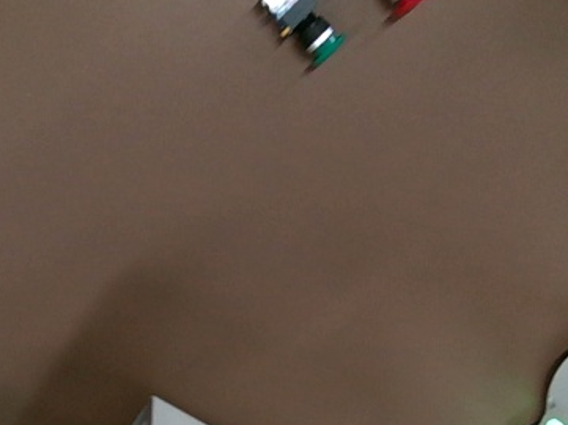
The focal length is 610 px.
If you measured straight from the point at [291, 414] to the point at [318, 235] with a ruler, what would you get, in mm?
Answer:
That's roughly 204 mm.
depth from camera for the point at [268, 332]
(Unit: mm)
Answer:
Close to 632 mm.
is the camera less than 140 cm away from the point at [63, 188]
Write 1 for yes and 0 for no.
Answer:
1
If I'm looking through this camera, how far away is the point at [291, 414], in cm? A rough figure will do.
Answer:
I'd say 66 cm.
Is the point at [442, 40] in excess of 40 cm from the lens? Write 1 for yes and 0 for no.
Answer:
1
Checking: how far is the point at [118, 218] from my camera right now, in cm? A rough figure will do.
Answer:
Estimated at 58 cm.
